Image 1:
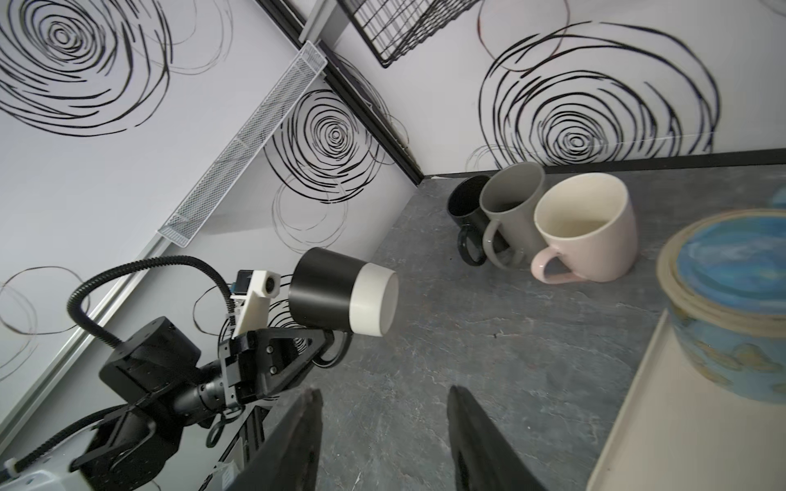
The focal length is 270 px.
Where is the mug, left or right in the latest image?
right
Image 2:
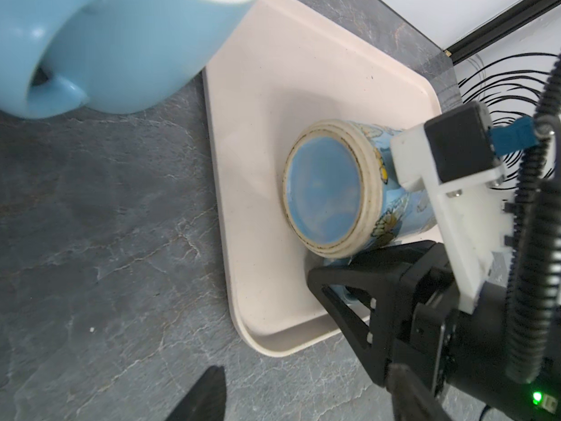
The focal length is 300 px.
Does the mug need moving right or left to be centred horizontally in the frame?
right
